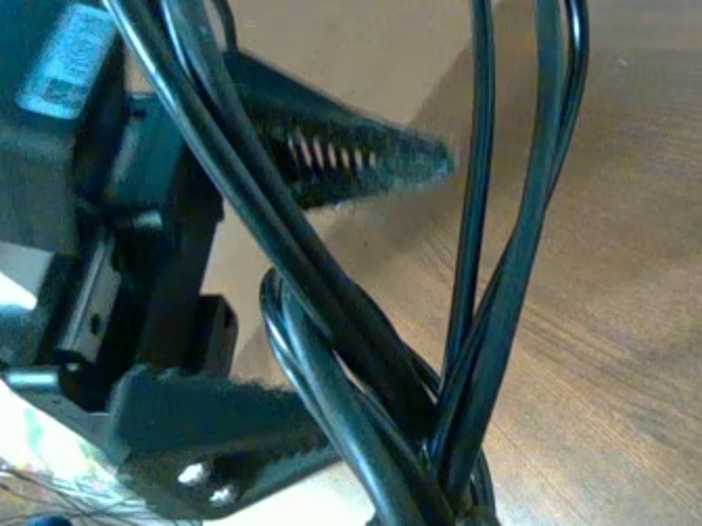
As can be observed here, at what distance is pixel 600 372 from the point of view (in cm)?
41.8

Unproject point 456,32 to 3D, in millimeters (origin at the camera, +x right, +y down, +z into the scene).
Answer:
(150, -322, 949)

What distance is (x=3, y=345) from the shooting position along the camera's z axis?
20.5 cm

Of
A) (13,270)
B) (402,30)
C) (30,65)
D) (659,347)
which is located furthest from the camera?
(402,30)

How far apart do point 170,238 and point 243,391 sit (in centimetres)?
5.6

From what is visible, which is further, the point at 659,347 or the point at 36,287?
the point at 659,347

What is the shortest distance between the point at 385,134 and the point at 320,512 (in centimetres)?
45.4

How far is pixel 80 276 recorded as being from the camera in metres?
0.19

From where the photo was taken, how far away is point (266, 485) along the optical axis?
0.20 metres

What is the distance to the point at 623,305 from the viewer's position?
1.423 ft

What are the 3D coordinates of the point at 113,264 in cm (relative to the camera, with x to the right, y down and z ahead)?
(-6.6, 0.1, 20.4)

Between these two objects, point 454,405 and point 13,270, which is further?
point 13,270

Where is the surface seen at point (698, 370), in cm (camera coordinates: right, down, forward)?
(19.7, 6.1, 35.9)

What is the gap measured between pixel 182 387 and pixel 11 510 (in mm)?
2566

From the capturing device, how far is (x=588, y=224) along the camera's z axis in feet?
1.69

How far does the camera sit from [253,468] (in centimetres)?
19.6

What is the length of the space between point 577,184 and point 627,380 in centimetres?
21.2

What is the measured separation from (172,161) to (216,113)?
0.409 ft

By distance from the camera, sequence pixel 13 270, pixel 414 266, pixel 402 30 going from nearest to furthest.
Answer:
pixel 13 270
pixel 414 266
pixel 402 30

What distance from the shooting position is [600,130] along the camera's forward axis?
0.57 m

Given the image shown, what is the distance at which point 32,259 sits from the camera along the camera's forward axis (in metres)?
0.19

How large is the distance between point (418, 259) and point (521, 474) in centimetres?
31.7
